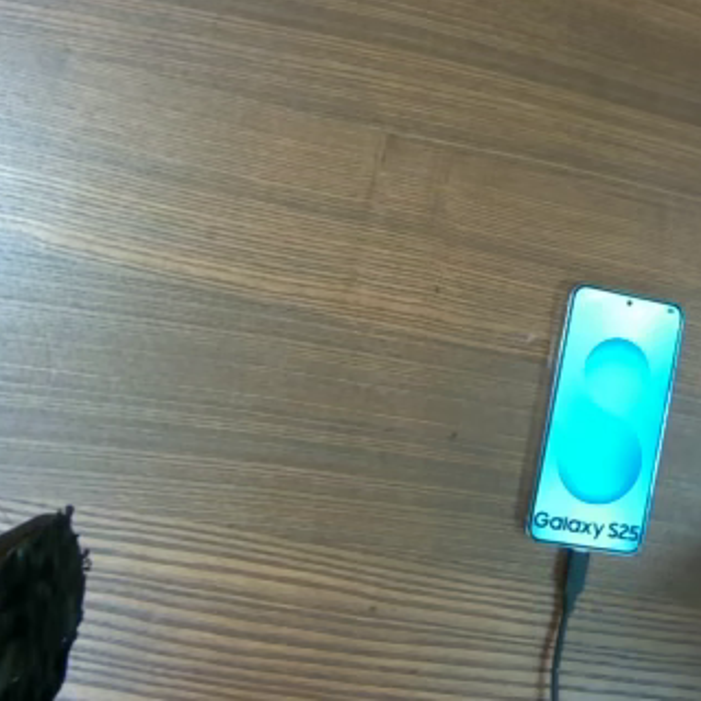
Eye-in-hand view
**How far in front of the end effector tip, along its axis, is the phone seen at (618, 342)?**
282 millimeters

**If you want to line up with the phone seen at (618, 342), is it a left or a right move?**
Right

